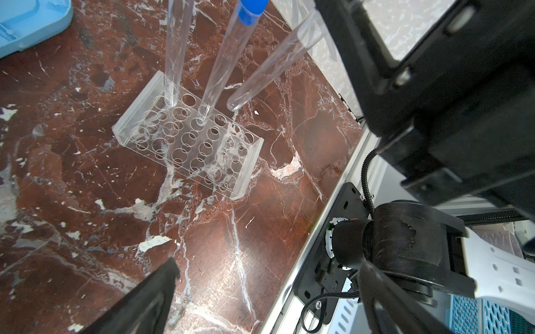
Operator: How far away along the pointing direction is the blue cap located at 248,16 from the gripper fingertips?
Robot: 7.3 cm.
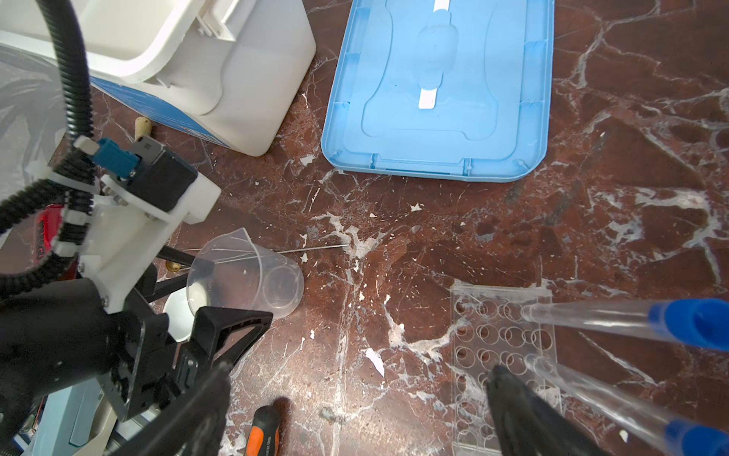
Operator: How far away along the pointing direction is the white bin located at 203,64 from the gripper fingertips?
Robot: 20.9 cm.
